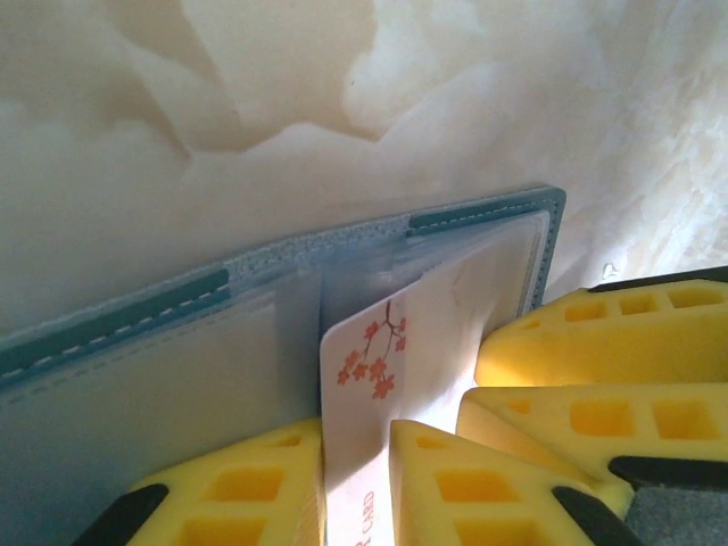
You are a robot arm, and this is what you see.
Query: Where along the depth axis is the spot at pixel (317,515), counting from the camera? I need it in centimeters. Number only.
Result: 7.6
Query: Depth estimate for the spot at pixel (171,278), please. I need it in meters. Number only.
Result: 0.070
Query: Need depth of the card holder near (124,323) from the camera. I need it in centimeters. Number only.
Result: 6.7
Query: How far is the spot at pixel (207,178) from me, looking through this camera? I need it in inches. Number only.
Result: 2.6
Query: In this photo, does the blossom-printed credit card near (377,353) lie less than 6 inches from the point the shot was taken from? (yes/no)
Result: Yes
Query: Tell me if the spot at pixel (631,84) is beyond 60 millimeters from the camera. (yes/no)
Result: Yes
